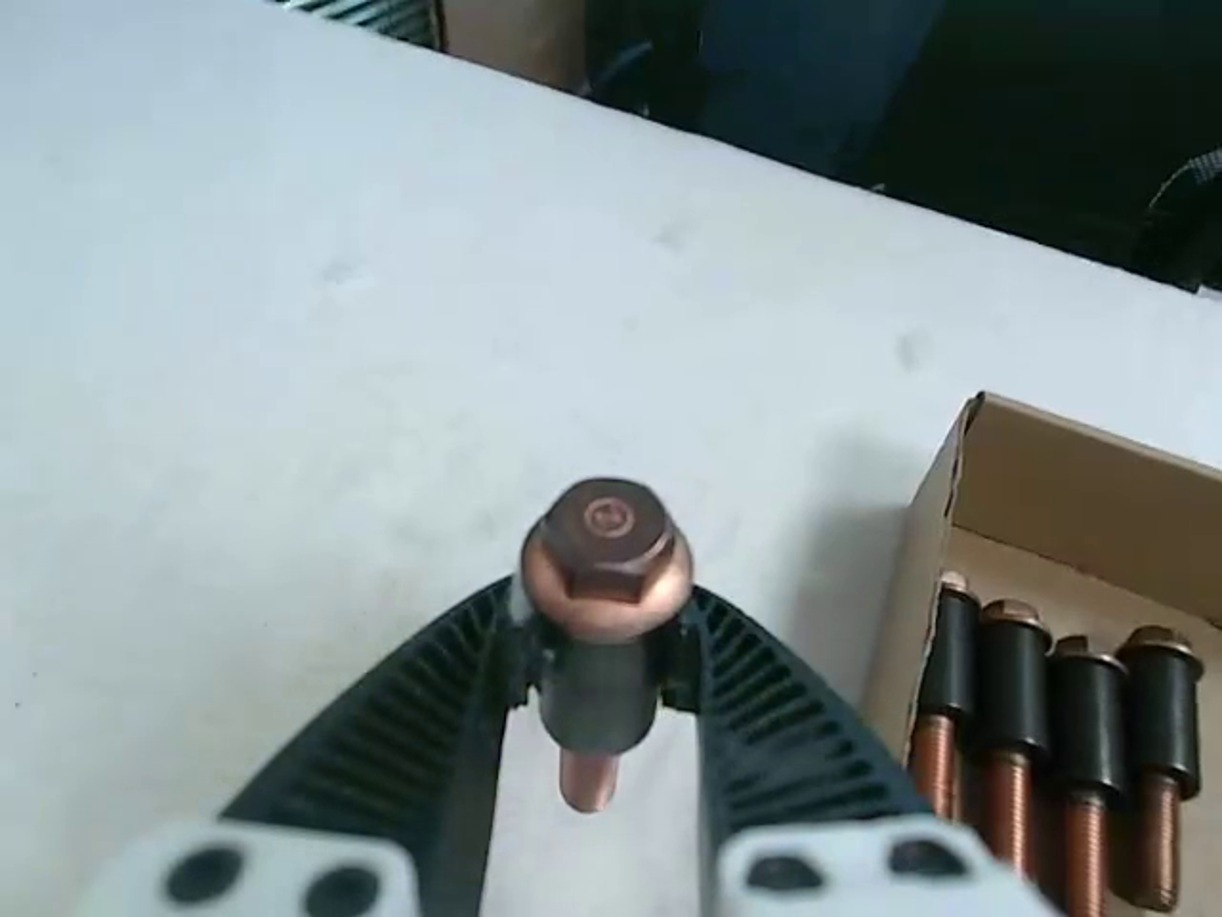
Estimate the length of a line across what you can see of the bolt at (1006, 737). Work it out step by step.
Actual size: about 1.6 cm
Opposite edges: (978, 737), (1046, 738)
Size in the image = sqrt((1046 - 978)^2 + (738 - 737)^2) = 68 px
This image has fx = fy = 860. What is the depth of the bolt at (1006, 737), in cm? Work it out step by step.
Depth = focal length * actual size / size in the image = 860 * 1.6 / 68 = 20.2 cm
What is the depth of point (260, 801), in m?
0.084
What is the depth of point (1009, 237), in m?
0.413
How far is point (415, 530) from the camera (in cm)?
25.0
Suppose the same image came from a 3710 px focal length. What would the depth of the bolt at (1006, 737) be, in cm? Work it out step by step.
Depth = focal length * actual size / size in the image = 3710 * 1.6 / 68 = 87.3 cm
